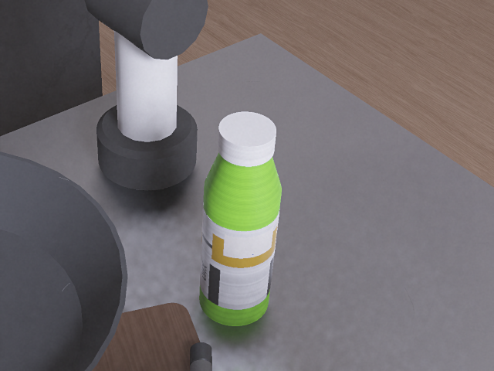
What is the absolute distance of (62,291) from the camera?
53.4 cm

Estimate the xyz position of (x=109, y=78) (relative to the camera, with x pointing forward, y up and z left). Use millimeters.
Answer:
(2041, 246, 318)

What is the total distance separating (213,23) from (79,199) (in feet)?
5.792

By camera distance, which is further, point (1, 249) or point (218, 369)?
point (1, 249)

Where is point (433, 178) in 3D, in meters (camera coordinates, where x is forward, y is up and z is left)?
(0.647, 0.005, -0.136)

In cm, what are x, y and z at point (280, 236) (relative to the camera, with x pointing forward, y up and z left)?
(59.1, -3.4, -2.2)

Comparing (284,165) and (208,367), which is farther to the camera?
(284,165)

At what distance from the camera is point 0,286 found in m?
0.534

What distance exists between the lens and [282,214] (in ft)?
1.993

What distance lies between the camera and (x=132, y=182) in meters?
0.607

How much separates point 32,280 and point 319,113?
273mm

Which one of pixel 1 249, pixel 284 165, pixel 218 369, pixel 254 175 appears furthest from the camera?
pixel 284 165

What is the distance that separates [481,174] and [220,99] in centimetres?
126.5

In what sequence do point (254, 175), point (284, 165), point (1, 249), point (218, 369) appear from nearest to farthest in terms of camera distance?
point (254, 175), point (218, 369), point (1, 249), point (284, 165)

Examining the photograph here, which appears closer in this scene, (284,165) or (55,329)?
(55,329)

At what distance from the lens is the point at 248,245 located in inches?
19.13

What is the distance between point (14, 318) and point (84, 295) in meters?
0.042

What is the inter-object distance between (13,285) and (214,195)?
149mm

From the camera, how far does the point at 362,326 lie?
53.6 cm

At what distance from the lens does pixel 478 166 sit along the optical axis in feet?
6.170

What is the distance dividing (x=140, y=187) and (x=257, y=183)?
0.540 feet

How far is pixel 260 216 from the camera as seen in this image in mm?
474

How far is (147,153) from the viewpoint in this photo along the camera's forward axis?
0.594 m
